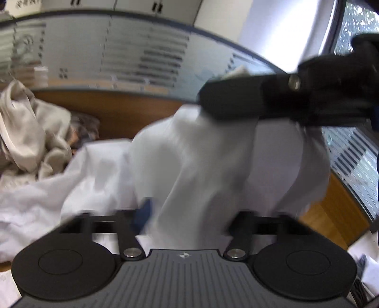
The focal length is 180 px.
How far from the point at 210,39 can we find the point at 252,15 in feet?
3.427

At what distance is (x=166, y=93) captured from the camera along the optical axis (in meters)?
0.500

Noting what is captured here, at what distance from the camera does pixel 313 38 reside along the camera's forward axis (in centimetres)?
112.5

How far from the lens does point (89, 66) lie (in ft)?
1.202

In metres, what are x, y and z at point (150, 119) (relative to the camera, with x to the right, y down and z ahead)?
(-0.116, -0.116, 0.527)

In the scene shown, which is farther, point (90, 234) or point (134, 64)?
point (134, 64)

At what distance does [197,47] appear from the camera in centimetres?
43.2

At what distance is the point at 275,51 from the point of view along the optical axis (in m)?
1.215

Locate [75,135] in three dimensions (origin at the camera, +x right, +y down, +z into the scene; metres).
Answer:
(-0.276, -0.053, 0.366)

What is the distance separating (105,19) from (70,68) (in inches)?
6.24

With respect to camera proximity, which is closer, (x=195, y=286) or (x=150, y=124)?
(x=195, y=286)

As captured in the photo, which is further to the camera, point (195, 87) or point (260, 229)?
point (195, 87)

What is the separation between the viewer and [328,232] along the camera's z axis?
40.8cm

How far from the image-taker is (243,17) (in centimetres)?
101.5

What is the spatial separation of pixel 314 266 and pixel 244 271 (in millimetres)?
29

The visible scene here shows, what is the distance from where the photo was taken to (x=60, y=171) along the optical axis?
12.49 inches

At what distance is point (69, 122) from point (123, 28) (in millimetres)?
274

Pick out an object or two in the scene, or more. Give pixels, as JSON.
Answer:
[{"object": "white shirt", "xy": [208, 166]}, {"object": "striped glass partition", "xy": [142, 59]}]
